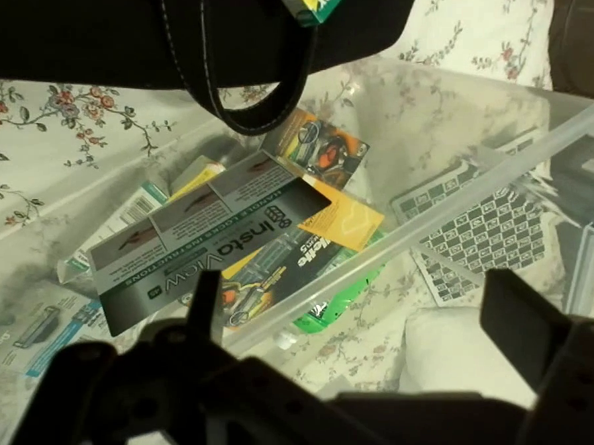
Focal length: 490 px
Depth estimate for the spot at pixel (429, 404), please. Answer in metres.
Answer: The camera is 0.096 m from the spot at pixel (429, 404).
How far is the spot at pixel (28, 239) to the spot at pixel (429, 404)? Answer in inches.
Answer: That's roughly 16.4 in.
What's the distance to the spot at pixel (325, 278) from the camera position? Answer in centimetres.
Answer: 24.5 cm or so.
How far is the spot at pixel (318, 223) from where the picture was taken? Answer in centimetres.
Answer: The spot at pixel (318, 223) sits about 48.9 cm away.
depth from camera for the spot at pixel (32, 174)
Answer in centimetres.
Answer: Roughly 38.8 cm.
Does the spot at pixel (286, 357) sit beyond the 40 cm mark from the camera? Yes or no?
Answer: Yes.
